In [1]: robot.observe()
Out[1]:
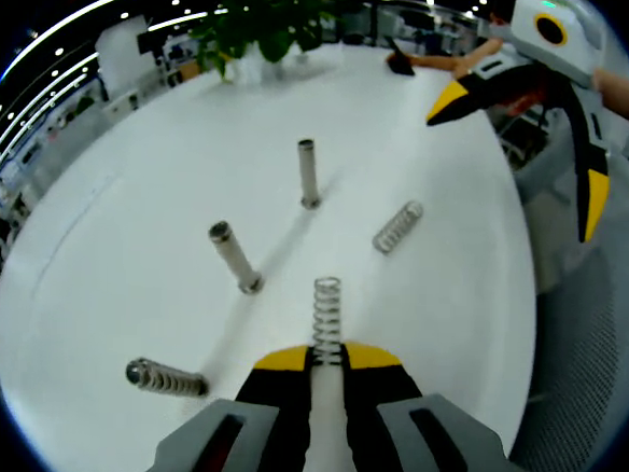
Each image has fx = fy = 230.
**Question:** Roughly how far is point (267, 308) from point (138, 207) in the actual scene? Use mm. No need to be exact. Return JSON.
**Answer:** {"answer_mm": 211}

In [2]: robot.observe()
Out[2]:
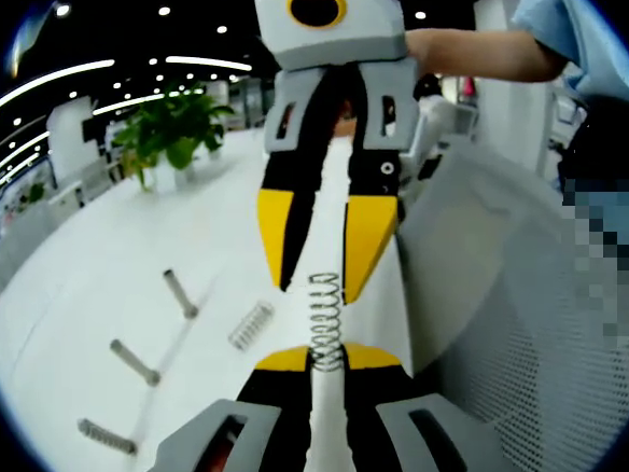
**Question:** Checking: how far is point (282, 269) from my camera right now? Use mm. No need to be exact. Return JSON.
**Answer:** {"answer_mm": 108}

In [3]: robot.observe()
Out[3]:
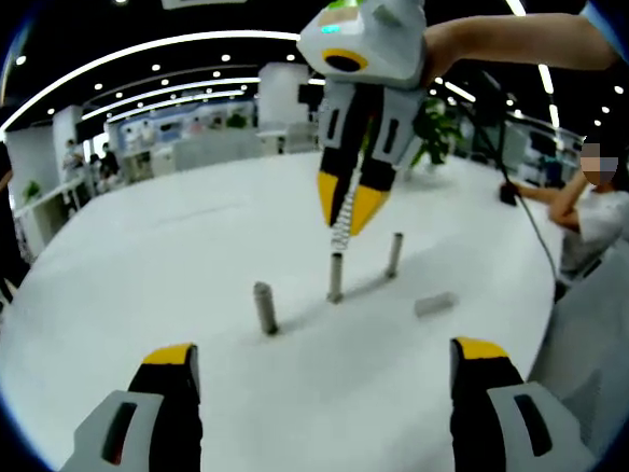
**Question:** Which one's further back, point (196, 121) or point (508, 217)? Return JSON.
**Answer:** {"answer": "point (196, 121)"}

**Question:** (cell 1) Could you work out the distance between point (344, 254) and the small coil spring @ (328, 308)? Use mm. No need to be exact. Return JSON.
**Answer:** {"answer_mm": 42}

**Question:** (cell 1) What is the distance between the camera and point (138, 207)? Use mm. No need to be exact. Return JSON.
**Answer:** {"answer_mm": 212}

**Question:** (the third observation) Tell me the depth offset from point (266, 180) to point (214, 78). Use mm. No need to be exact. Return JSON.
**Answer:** {"answer_mm": 3708}

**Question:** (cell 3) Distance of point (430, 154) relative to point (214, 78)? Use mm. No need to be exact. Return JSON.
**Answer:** {"answer_mm": 6075}

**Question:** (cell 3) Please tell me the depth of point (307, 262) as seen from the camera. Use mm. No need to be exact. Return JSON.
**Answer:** {"answer_mm": 305}

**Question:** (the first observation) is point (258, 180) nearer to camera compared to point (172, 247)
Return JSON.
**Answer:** {"answer": false}

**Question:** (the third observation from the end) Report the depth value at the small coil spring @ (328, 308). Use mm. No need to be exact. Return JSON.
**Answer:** {"answer_mm": 135}

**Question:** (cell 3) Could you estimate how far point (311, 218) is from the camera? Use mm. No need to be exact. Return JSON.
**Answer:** {"answer_mm": 428}

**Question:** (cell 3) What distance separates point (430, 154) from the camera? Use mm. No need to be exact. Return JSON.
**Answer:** {"answer_mm": 627}

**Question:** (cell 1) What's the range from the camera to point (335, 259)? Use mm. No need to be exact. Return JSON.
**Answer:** {"answer_mm": 157}

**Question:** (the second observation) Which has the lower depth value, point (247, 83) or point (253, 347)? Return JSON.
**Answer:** {"answer": "point (253, 347)"}

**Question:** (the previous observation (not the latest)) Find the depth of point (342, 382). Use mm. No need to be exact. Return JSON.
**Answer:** {"answer_mm": 148}

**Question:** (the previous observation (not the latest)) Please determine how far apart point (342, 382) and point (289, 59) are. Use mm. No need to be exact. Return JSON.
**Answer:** {"answer_mm": 221}

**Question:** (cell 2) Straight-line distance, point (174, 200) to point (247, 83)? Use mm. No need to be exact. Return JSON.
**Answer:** {"answer_mm": 5563}

